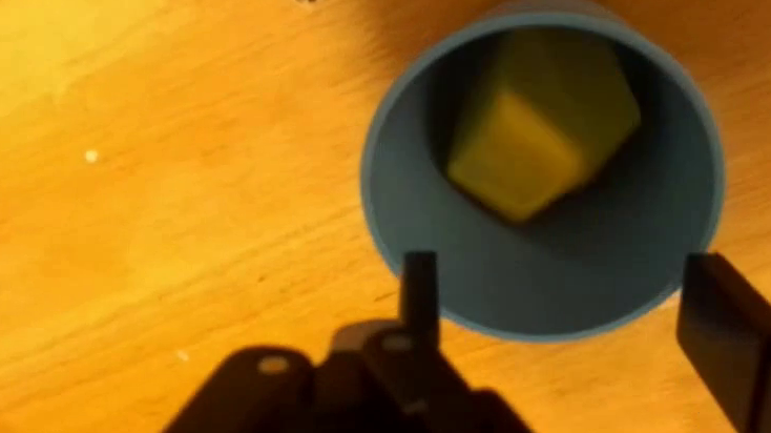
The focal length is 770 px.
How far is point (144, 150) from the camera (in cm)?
26.9
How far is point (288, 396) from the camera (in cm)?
11.1
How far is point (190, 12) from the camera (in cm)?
24.3
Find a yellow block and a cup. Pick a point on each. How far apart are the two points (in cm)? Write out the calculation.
Yellow block: pixel (524, 157), depth ≈ 21.7 cm
Cup: pixel (396, 173), depth ≈ 19.8 cm
Offset across the image ≈ 3.6 cm
Depth offset = 21.7 - 19.8 = 1.9 cm
Straight-line distance = sqrt(offset across the image^2 + depth offset^2) = sqrt(3.6^2 + 1.9^2) = 4.1 cm
